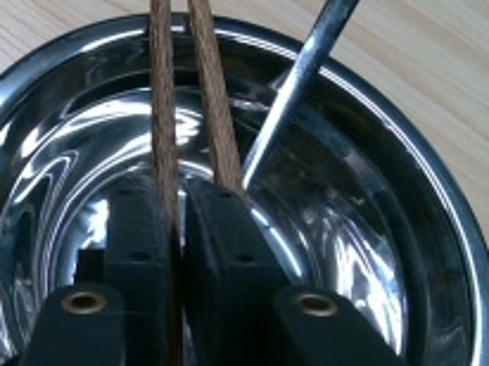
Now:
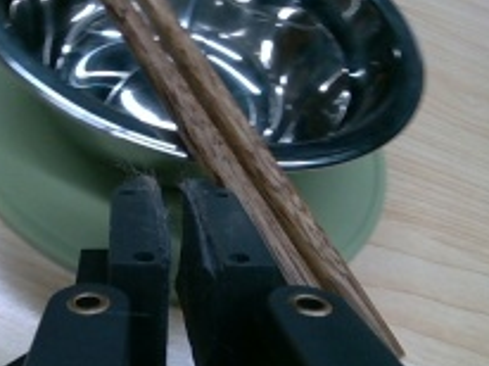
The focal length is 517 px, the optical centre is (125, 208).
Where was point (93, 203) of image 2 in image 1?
out of view
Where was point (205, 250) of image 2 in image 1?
on the gripper
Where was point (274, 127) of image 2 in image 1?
out of view
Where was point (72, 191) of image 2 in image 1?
out of view
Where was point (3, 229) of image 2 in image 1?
out of view
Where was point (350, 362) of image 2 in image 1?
on the gripper
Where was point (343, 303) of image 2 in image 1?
on the gripper
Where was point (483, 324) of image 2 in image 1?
out of view
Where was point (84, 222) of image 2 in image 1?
out of view
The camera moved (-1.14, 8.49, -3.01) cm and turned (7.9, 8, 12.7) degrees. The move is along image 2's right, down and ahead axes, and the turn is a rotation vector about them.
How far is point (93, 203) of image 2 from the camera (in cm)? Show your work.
Same point in image 1: out of view, so can't triangulate
Estimated depth ≈ 15.8 cm
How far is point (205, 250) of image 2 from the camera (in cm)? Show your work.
Same point in image 1: it moves with the camera, so can't triangulate
Estimated depth ≈ 8.4 cm
